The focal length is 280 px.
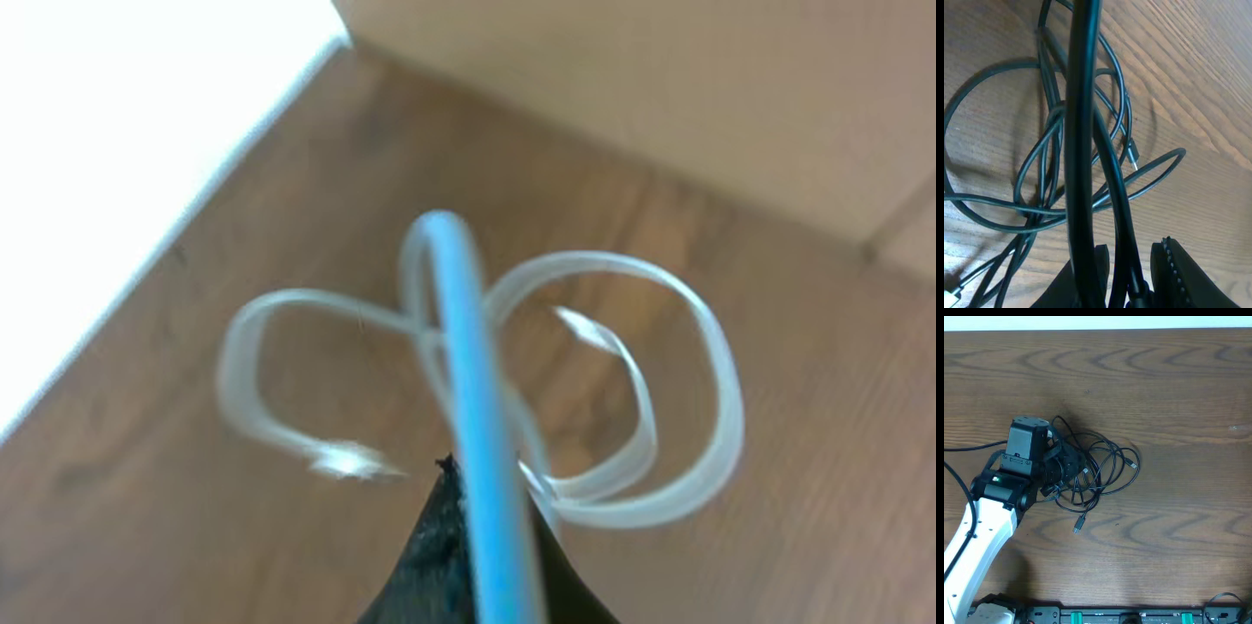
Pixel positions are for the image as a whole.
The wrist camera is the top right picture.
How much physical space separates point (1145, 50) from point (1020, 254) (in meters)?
0.21

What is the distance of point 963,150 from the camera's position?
19.7 cm

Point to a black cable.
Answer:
[1082,128]

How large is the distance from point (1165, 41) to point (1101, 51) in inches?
3.19

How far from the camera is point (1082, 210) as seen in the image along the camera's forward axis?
0.06 metres

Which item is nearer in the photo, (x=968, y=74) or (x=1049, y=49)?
(x=968, y=74)

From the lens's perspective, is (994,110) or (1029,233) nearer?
(994,110)

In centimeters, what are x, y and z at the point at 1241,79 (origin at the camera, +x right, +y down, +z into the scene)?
(20.0, -10.5, 36.8)

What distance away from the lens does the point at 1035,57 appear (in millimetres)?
212

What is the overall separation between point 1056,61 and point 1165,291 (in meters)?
0.19

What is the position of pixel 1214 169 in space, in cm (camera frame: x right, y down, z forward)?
(16.1, 2.2, 36.8)

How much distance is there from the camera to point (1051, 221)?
230mm

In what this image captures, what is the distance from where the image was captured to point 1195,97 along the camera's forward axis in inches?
12.63

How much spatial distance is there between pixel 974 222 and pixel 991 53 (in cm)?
11.9

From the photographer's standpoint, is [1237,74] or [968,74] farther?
[1237,74]

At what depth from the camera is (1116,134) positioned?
264mm

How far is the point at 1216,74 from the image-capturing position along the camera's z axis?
0.34 meters

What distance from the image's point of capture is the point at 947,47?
0.18 metres
